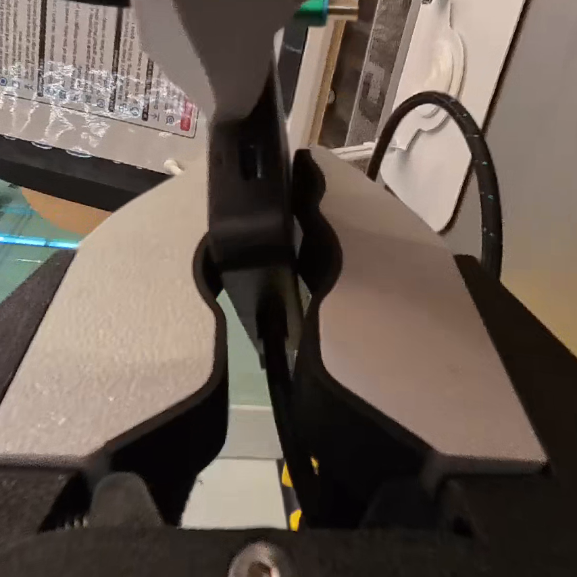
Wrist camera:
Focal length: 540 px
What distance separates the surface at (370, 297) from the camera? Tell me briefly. Somewhere near 3.4 inches.
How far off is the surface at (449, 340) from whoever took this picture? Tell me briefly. Depth: 3.2 inches.
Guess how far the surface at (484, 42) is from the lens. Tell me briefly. Roughly 15.0 inches from the viewpoint.
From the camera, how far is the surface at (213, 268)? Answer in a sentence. It's roughly 3.9 inches from the lens.
